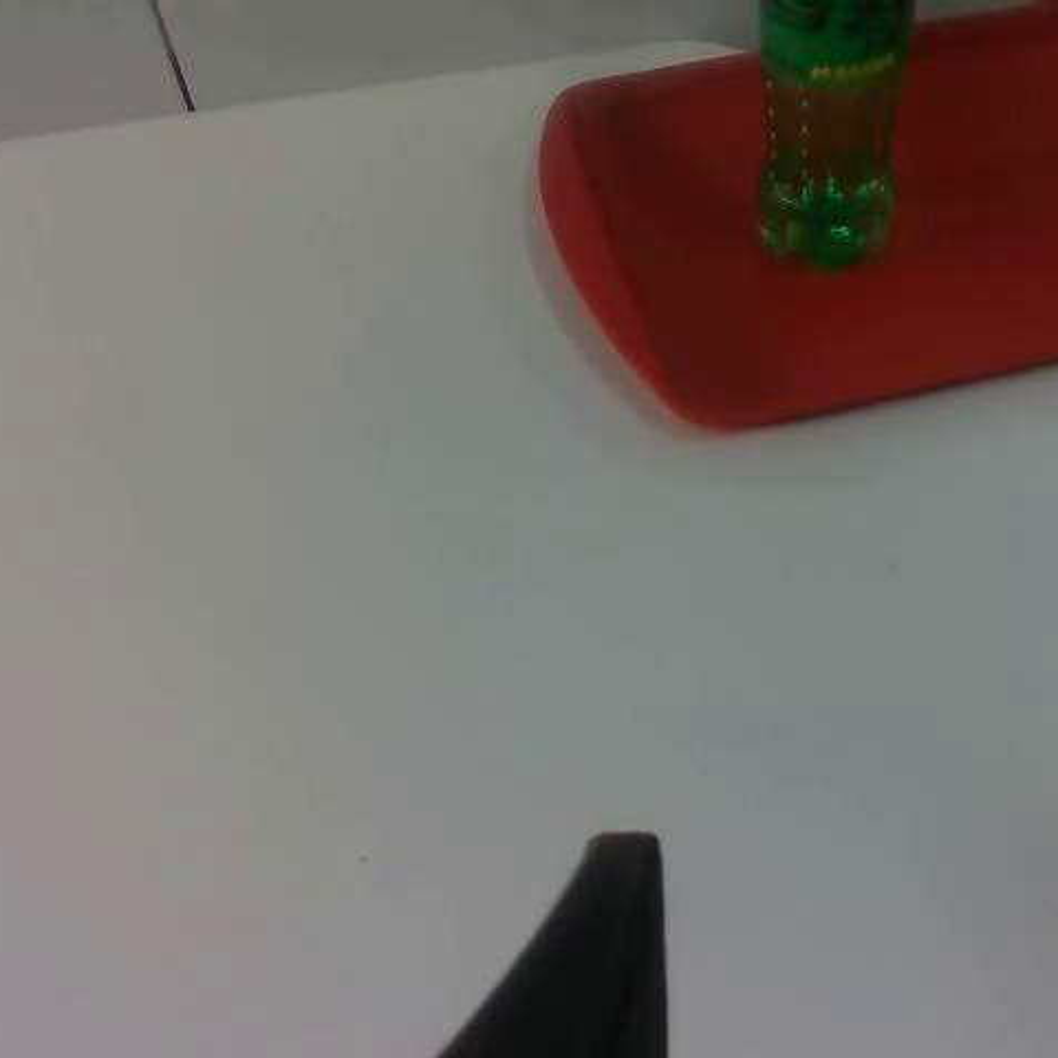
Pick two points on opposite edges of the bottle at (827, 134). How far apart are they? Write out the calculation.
True size ≈ 5.2 cm
Edge pixels: (768, 134), (891, 134)
Size in the image = 891 - 768 = 123 px
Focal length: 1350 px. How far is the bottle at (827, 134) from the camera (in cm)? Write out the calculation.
Distance from the camera = focal length · true size / size in the image = 1350 · 5.2 / 123 = 57.1 cm
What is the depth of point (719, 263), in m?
0.620
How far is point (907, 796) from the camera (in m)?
0.446
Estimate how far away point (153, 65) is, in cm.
68.5
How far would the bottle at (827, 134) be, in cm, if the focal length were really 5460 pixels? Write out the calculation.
Distance from the camera = focal length · true size / size in the image = 5460 · 5.2 / 123 = 230.8 cm
